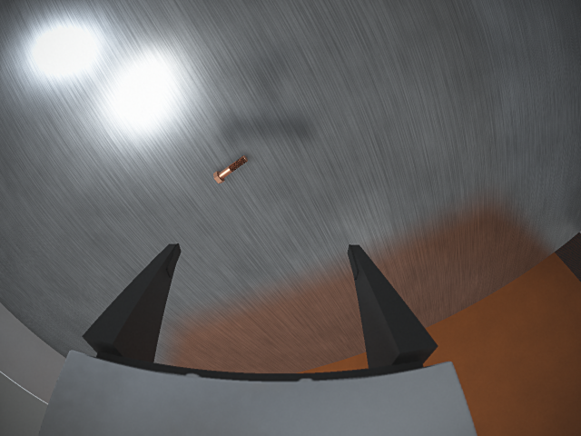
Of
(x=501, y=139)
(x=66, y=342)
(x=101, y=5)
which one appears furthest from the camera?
(x=66, y=342)

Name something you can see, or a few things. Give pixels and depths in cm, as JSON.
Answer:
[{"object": "bolt", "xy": [229, 170], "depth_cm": 20.5}]

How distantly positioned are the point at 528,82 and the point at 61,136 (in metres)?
0.459

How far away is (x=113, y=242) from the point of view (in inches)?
9.65

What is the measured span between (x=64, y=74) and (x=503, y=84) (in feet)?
1.295

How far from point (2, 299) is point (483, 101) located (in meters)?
0.848

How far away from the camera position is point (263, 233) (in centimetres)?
25.0

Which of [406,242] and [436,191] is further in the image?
[406,242]

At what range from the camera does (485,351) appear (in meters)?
0.388

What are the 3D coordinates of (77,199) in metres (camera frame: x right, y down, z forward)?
(-0.218, -0.019, 0.214)

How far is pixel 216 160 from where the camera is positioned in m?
0.207

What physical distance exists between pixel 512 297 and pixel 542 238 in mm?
215

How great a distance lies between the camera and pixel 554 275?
0.390m

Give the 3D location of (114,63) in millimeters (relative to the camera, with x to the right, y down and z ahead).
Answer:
(-137, -121, 153)

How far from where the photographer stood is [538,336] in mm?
333

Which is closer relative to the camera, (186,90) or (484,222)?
(186,90)

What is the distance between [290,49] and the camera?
0.164 meters

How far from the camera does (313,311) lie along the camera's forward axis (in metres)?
0.320
